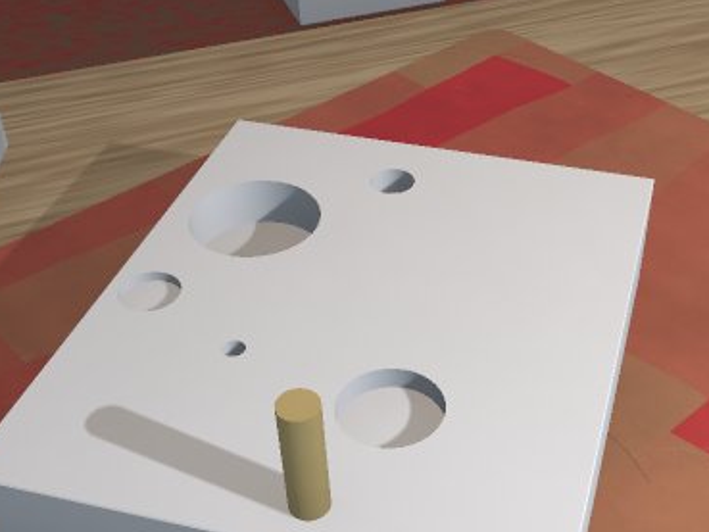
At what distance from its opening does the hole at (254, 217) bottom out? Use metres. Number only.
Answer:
0.02
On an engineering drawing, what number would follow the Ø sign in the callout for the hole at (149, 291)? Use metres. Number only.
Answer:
0.02
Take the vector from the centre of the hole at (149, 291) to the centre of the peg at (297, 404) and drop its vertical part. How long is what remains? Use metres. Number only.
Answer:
0.12
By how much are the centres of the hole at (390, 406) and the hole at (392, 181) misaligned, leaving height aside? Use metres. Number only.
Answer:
0.13
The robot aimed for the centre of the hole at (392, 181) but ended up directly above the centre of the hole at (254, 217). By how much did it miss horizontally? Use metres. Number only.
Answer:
0.06
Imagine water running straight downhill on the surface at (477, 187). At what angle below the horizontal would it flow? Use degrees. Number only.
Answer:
0
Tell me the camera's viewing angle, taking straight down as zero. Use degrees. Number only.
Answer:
52
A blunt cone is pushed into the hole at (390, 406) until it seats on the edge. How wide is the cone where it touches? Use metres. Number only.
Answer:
0.04
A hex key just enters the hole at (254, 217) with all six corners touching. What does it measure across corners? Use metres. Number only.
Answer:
0.05
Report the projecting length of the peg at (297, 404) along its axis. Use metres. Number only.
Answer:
0.04
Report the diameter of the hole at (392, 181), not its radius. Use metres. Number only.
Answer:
0.02
